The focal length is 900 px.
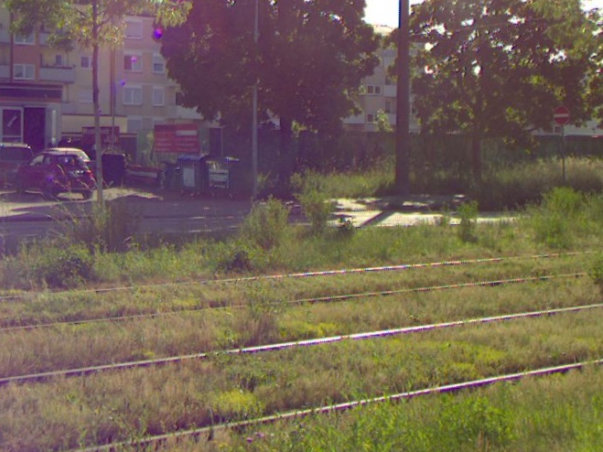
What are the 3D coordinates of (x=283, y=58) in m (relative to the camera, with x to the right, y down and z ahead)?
(-0.61, -5.33, 30.20)

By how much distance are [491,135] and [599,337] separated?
133 ft

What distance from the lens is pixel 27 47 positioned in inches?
2733

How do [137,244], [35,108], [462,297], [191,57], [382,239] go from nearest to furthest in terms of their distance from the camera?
[462,297] < [137,244] < [382,239] < [191,57] < [35,108]

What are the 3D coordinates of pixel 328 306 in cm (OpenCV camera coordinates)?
(21, 71, 884)

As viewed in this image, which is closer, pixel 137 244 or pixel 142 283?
pixel 142 283

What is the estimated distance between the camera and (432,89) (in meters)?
41.8

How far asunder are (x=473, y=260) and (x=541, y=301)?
3241 mm

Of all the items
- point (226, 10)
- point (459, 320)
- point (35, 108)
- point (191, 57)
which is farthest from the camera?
point (35, 108)

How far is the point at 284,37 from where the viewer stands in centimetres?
3049

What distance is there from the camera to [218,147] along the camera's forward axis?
31495mm

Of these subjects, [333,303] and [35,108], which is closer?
[333,303]

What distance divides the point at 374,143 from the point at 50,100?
14.7 meters

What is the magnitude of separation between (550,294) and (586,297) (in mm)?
555

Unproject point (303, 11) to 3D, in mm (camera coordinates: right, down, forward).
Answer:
(51, -7356, 32561)

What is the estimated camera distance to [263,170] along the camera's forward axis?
3270cm

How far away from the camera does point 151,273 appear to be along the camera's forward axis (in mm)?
10773

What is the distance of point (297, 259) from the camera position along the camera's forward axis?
40.5 feet

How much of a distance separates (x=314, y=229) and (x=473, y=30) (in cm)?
2915

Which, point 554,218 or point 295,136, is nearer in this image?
point 554,218

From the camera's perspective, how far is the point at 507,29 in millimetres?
43863

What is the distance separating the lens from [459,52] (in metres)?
41.0

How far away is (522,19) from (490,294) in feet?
101
